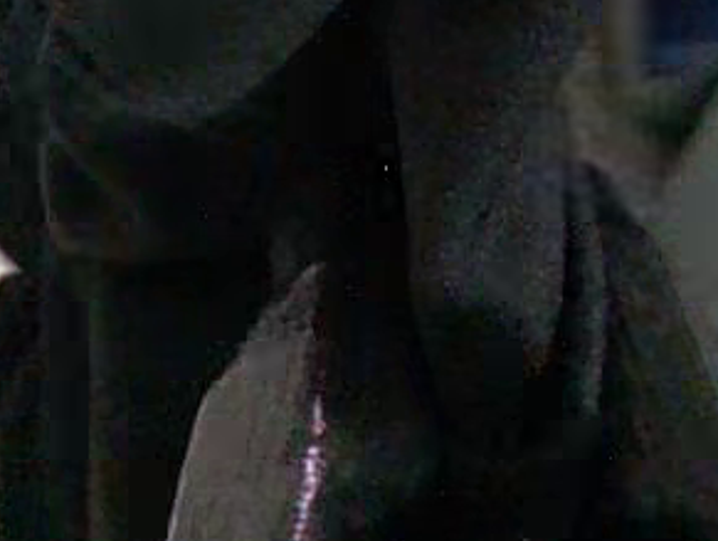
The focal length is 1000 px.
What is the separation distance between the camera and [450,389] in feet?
0.218

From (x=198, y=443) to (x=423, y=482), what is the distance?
0.015 meters

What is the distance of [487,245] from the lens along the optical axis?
6.5cm

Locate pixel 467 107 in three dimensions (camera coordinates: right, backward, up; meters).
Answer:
(0.007, -0.065, 0.011)

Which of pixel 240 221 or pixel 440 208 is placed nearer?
pixel 440 208

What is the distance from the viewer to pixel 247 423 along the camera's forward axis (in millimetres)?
64

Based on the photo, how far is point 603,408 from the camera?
6.4 cm

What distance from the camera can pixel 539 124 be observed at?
0.213 ft

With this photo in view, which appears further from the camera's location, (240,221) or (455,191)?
(240,221)

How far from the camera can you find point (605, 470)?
2.49 inches

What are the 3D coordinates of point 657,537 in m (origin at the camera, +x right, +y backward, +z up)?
(0.017, -0.060, -0.015)

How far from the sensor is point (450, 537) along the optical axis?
65mm

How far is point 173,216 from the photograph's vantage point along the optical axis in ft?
0.332

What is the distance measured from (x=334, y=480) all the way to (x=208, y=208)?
45 mm

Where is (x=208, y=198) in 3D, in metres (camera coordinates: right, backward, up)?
(-0.015, -0.097, 0.007)

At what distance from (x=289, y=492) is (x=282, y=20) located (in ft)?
0.103

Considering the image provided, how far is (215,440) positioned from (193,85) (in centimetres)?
2.8

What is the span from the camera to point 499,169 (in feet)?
0.213

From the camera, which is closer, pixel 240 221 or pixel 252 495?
pixel 252 495
